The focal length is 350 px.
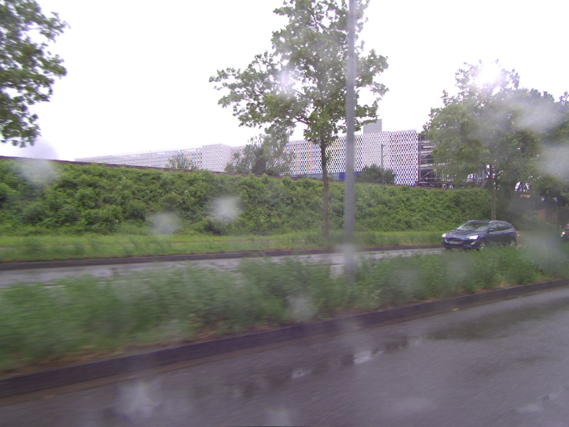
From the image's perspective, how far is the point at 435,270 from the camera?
6.27 metres

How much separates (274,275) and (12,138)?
13.5 meters

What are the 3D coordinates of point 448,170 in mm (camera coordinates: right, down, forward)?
(12817, -3190, 27998)

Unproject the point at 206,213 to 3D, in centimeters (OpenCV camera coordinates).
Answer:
(-641, -1, 2832)

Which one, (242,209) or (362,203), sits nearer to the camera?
(242,209)

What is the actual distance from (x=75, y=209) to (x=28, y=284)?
15712 mm

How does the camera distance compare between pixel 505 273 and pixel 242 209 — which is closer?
pixel 505 273

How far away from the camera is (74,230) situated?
831 inches

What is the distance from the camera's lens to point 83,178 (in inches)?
1014

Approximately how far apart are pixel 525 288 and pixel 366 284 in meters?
3.76

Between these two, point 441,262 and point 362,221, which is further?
point 362,221

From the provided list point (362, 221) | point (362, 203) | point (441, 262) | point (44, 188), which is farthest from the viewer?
point (362, 203)

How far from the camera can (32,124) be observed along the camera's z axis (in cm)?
1302

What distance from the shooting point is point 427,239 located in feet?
63.0

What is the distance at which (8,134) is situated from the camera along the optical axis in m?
10.9

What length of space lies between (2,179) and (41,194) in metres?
3.06

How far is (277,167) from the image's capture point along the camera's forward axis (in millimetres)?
73584

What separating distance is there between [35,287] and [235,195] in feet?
71.3

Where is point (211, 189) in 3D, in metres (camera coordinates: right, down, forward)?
(-6.50, -2.01, 30.79)

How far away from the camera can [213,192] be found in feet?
102

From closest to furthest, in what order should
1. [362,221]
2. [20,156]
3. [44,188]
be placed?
1. [44,188]
2. [20,156]
3. [362,221]

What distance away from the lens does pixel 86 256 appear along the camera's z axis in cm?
1022

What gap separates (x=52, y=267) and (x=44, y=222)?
1455cm
